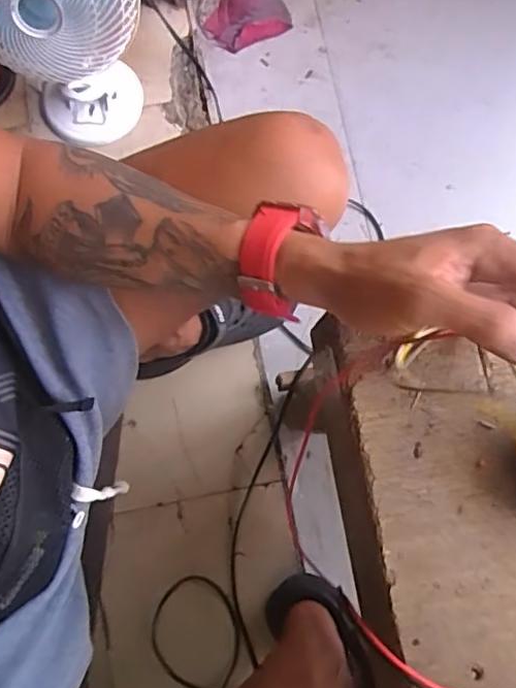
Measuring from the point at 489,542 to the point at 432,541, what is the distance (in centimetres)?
3.5

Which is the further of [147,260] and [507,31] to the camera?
[507,31]

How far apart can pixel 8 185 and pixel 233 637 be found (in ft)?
2.243

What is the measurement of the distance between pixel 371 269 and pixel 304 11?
1065mm

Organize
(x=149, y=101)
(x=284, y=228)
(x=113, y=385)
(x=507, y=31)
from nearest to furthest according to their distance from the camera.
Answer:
(x=284, y=228) < (x=113, y=385) < (x=149, y=101) < (x=507, y=31)

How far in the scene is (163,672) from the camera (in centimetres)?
81.9

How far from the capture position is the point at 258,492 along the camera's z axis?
0.858 m

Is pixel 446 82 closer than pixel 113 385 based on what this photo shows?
No

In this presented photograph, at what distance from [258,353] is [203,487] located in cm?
20.9

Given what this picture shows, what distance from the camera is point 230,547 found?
0.844m

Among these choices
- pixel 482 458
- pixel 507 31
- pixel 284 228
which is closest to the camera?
pixel 284 228

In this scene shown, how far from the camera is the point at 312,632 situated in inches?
28.35

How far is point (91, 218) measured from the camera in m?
0.374

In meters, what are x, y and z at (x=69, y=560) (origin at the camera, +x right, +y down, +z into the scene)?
(-0.152, 0.174, 0.491)

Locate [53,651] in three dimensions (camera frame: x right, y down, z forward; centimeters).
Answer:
(-17.2, 25.7, 51.3)

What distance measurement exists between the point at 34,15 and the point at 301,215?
56.8 centimetres

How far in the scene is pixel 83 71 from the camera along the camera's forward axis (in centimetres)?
76.1

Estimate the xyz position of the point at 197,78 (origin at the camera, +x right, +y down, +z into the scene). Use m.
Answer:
(-0.100, -0.439, 0.971)

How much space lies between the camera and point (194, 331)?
76.7 centimetres

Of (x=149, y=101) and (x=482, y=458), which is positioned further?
(x=149, y=101)

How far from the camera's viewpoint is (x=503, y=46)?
114.2 cm

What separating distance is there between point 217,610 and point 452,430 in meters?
0.572

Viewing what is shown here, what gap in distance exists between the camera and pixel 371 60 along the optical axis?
1.159m
